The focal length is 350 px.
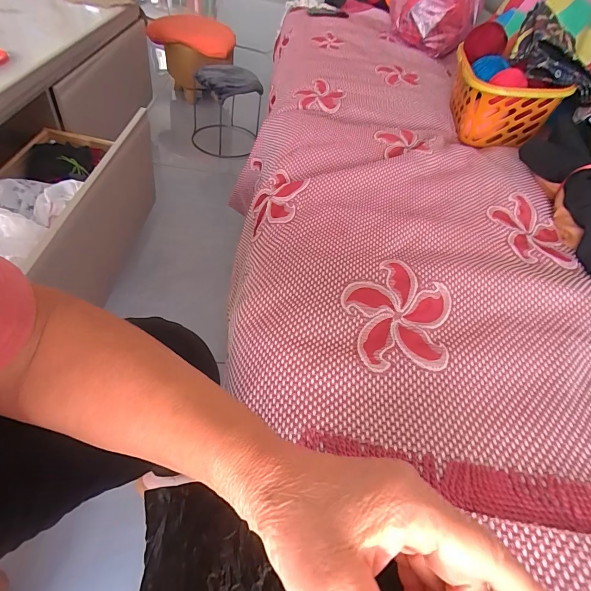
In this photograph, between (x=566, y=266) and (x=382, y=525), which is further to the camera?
(x=566, y=266)

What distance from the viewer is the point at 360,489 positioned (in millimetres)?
162

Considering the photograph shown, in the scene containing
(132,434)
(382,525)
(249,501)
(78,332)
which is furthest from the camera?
(78,332)

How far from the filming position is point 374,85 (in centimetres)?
90.6

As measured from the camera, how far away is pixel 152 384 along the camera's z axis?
215 millimetres

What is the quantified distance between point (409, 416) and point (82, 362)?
11.05 inches

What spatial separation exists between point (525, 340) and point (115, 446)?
1.370ft

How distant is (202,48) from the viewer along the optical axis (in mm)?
1440

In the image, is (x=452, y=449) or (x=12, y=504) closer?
(x=452, y=449)

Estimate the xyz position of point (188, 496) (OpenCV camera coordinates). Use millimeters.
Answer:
(-97, 181, 321)

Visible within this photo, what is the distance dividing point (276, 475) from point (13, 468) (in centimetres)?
32.3

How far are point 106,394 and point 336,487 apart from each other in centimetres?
15.3

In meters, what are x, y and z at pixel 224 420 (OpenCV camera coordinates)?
(-0.040, 0.071, 0.201)

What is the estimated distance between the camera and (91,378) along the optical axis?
0.746 ft

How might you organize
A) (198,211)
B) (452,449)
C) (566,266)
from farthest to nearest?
(198,211)
(566,266)
(452,449)

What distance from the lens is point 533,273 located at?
0.48 m

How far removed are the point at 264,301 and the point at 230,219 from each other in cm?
86.8

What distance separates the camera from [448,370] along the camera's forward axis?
0.36 m

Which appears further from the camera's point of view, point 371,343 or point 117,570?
point 117,570

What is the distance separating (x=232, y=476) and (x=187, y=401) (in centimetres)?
5.2

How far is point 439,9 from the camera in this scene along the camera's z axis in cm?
115.4

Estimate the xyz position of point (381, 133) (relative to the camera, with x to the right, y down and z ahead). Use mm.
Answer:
(175, -332, 697)

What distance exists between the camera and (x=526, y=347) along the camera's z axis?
39.3cm
